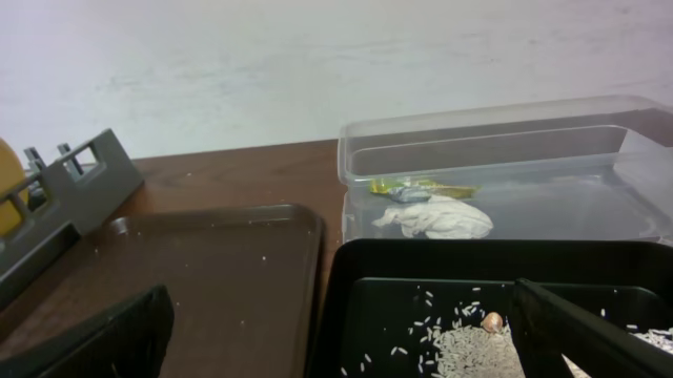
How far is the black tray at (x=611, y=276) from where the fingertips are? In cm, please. 29.6
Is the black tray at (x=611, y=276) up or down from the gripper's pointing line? down
